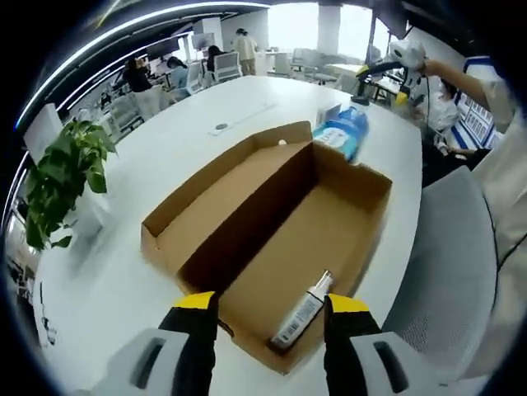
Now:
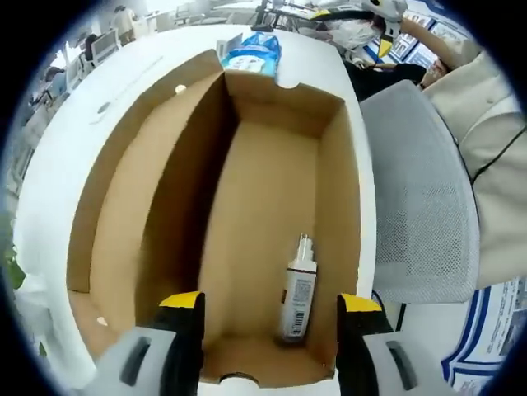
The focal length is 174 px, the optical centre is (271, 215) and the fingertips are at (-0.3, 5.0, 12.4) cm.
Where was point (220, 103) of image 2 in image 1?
[305, 164]
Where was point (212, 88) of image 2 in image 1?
[300, 153]
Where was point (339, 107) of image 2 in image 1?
[388, 188]
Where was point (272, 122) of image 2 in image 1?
[338, 190]
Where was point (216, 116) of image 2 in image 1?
[298, 174]
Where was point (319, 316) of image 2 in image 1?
[309, 333]
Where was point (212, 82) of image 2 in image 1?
[301, 148]
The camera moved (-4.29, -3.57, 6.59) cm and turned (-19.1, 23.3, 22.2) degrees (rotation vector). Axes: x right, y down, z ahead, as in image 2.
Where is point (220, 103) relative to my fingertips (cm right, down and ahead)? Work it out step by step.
Same point in image 1: (305, 164)
Lens distortion: too large to triangulate
Estimated depth ≈ 17.0 cm
Right of the camera ≈ -6.1 cm
Down from the camera ≈ -13.4 cm
Offset = (right, down, depth) − fingertips = (-6.1, -13.4, 17.0) − (-0.3, 5.0, 12.4) = (-5.8, -18.4, 4.6) cm
Between the fingers? no
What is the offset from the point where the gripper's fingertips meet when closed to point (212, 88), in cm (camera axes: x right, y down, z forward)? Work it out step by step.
Same point in image 1: (300, 153)
Lens distortion: too large to triangulate
Estimated depth ≈ 13.9 cm
Right of the camera ≈ -6.2 cm
Down from the camera ≈ -13.3 cm
Offset = (right, down, depth) − fingertips = (-6.2, -13.3, 13.9) − (-0.3, 5.0, 12.4) = (-5.9, -18.3, 1.5) cm
Between the fingers? no
